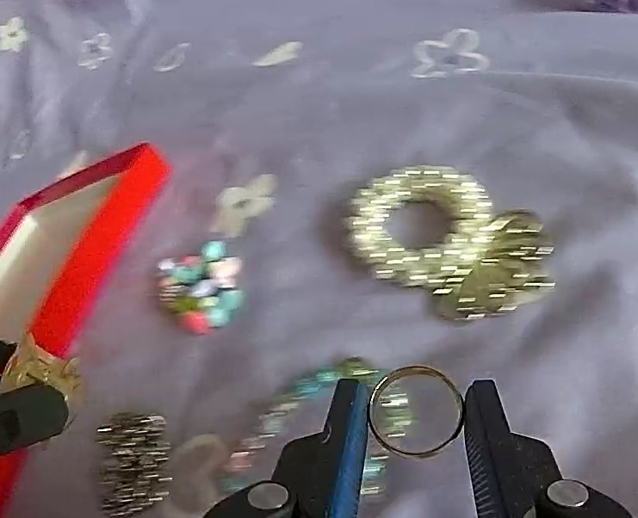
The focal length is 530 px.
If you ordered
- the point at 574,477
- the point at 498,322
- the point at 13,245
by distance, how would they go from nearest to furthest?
1. the point at 574,477
2. the point at 498,322
3. the point at 13,245

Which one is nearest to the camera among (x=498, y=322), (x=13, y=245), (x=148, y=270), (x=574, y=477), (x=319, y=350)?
(x=574, y=477)

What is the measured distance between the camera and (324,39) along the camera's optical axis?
0.363 meters

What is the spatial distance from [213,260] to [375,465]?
141 millimetres

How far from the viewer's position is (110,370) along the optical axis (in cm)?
24.8

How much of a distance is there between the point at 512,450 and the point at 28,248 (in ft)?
1.493

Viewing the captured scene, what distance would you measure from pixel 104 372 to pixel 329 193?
0.145 metres

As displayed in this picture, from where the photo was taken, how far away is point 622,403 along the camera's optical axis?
130 mm

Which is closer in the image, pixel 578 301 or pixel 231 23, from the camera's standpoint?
pixel 578 301

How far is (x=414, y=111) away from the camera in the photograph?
0.860 feet

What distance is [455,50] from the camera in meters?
0.286

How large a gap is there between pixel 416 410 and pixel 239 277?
4.50 inches

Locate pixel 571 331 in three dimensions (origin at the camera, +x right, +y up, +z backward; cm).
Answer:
(8.0, -2.4, -15.4)

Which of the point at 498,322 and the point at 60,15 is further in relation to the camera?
the point at 60,15

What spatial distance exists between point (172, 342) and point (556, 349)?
168 millimetres

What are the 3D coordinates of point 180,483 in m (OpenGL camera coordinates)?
(-0.055, -0.083, -0.183)

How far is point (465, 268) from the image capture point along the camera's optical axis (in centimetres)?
18.7

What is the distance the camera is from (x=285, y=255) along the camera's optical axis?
24.1 cm

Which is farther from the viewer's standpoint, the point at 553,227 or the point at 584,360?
the point at 553,227

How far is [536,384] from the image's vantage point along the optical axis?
0.486 feet

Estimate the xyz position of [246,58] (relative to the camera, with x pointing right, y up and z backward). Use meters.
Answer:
(-0.061, 0.157, -0.398)

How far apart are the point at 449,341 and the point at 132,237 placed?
22.7cm

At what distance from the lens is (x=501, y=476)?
0.076 metres
